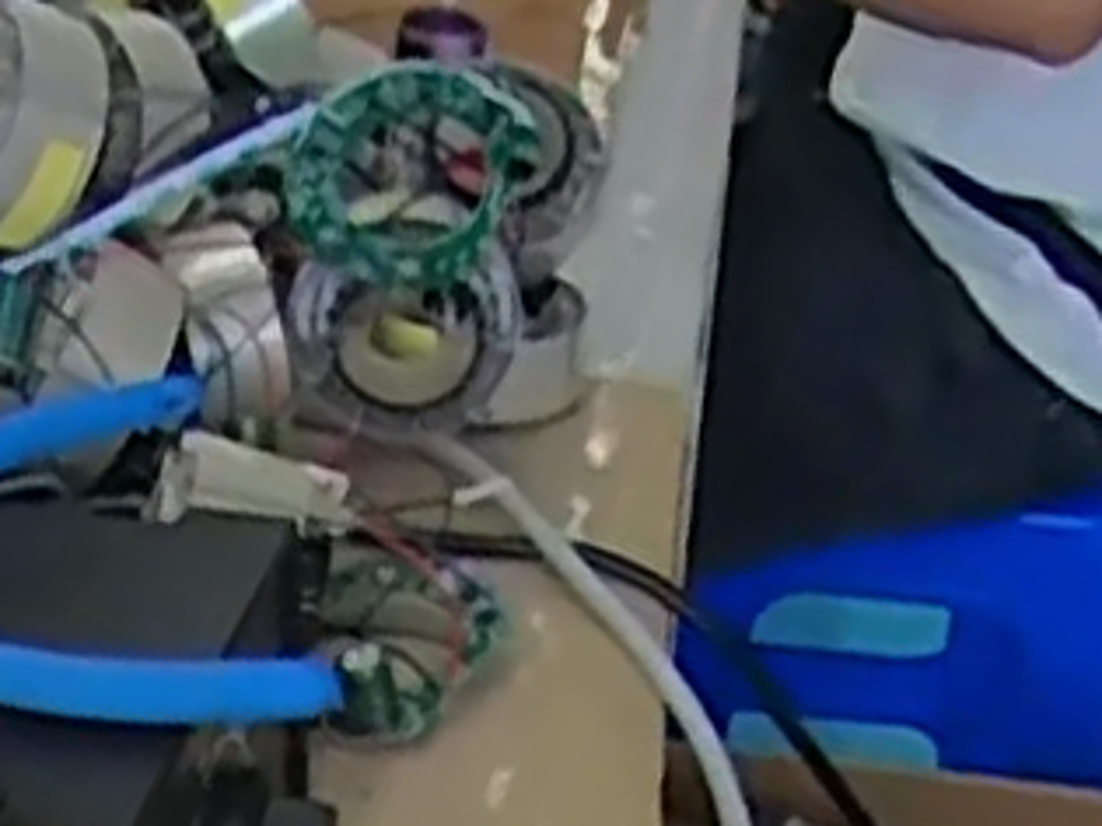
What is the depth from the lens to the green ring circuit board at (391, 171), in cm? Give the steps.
Opposite edges: (280, 169), (535, 168)
Actual span across the view ≈ 6.7 cm
Span in pixels = √((535 − 280)² + (169 − 168)²) = 255 px
Focal length ≈ 2180 px
Distance from the camera = focal length × actual span ÷ span in pixels = 2180 × 6.7 ÷ 255 = 57.3 cm
